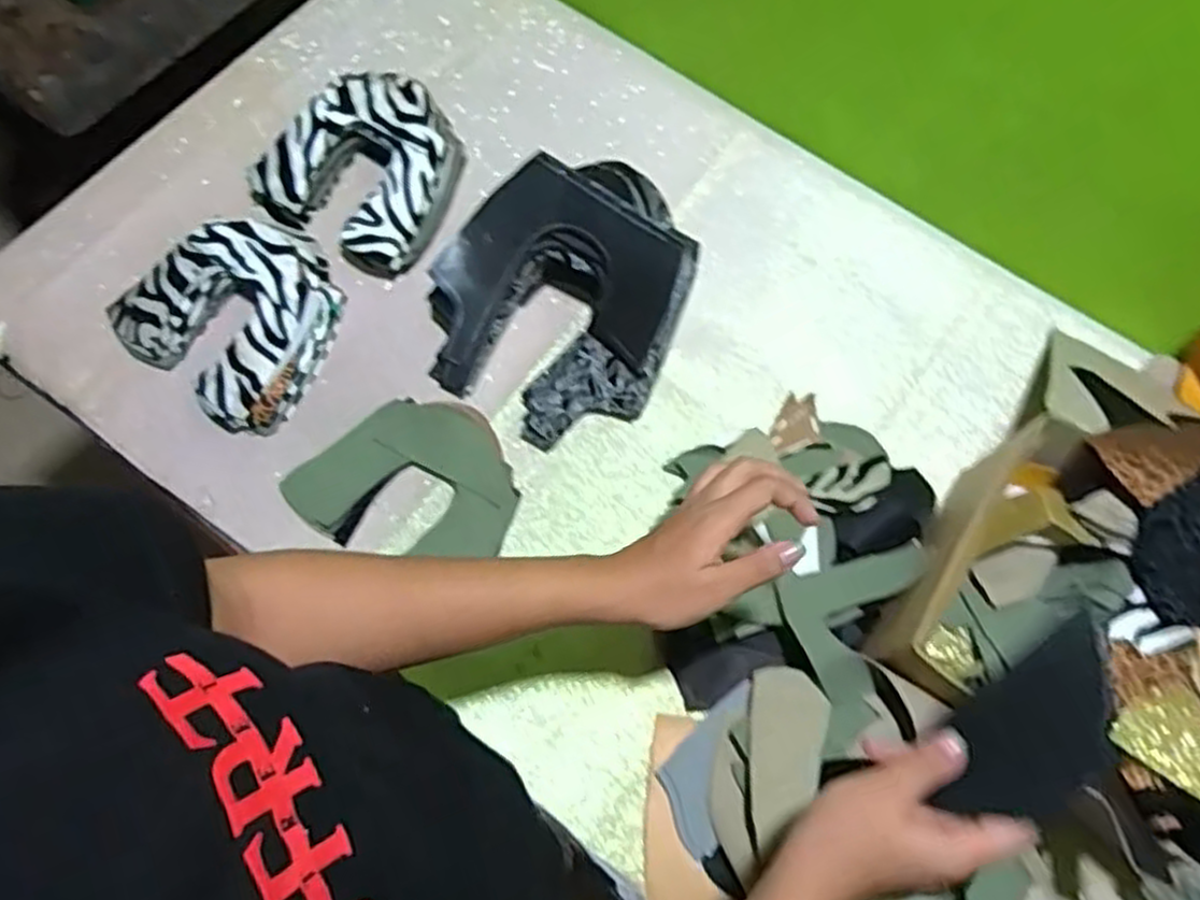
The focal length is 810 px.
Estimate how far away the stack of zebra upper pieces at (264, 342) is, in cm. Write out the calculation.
Endpoints: (165, 253), (315, 374)
Actual size ≈ 16.1 cm
Size in pixels = √((315 - 165)² + (374 - 253)²) = 193 px
Depth = focal length · actual size / size in pixels = 810 · 16.1 / 193 = 67.6 cm
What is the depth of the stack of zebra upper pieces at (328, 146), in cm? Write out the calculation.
Endpoints: (277, 134), (440, 225)
Actual size ≈ 16.5 cm
Size in pixels = √((440 - 277)² + (225 - 134)²) = 187 px
Depth = focal length · actual size / size in pixels = 810 · 16.5 / 187 = 71.5 cm
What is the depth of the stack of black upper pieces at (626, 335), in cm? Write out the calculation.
Endpoints: (541, 152), (542, 451)
Actual size ≈ 24.0 cm
Size in pixels = √((542 - 541)² + (451 - 152)²) = 299 px
Depth = focal length · actual size / size in pixels = 810 · 24.0 / 299 = 65.0 cm
